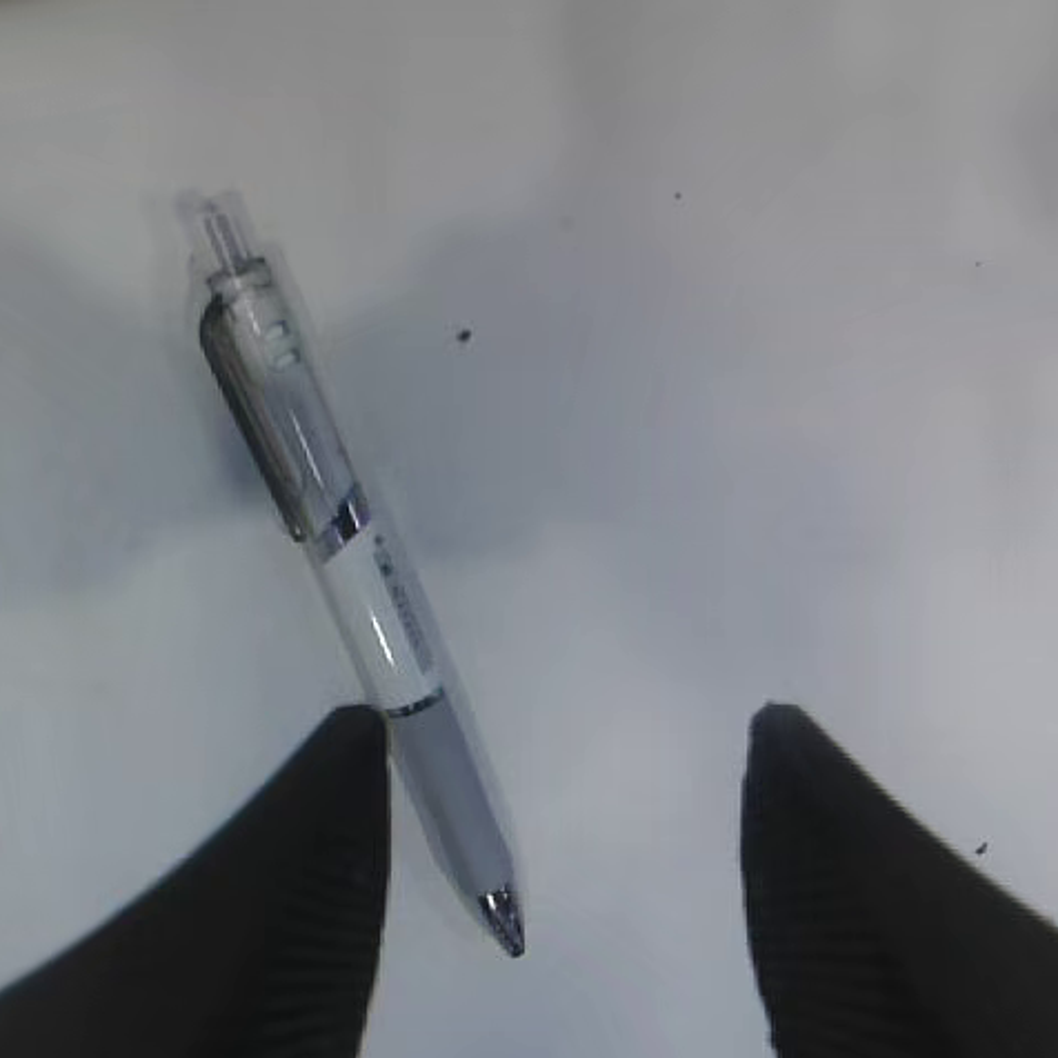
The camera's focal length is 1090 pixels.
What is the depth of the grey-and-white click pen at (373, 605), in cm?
20.3
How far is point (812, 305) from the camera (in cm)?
23.5
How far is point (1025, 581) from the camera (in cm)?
25.7
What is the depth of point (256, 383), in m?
0.187
